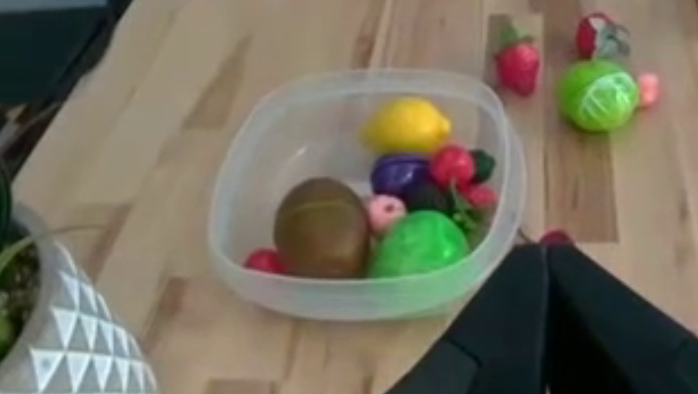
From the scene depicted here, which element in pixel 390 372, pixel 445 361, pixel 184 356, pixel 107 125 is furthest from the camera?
pixel 107 125

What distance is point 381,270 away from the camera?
0.390 metres

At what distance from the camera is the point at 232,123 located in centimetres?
53.4

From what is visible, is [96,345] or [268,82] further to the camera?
[268,82]

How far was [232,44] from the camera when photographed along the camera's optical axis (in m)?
0.600

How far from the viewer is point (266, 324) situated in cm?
41.9

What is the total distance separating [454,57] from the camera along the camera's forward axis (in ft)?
1.775

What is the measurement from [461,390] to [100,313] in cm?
30.1

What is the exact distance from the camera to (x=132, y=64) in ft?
1.973

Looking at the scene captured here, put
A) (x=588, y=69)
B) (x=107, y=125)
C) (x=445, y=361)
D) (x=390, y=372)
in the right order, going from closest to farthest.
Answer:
(x=445, y=361), (x=390, y=372), (x=588, y=69), (x=107, y=125)

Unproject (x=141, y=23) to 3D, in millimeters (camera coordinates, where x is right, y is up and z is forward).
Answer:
(-168, 145, 640)

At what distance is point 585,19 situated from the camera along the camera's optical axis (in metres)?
0.504

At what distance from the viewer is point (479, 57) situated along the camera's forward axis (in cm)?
53.6

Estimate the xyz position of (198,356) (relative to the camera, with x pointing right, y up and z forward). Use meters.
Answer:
(-0.077, -0.084, 0.415)

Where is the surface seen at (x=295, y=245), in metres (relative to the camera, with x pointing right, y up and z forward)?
(-0.026, -0.025, 0.402)

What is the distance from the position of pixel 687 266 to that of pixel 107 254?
34.1 cm

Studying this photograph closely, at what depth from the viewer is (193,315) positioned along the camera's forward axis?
433 millimetres

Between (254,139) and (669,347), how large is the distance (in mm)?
426

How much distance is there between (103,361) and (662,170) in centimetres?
32.2

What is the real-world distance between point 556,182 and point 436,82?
0.100m

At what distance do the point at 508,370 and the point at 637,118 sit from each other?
44.2 cm

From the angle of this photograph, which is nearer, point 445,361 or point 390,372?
point 445,361
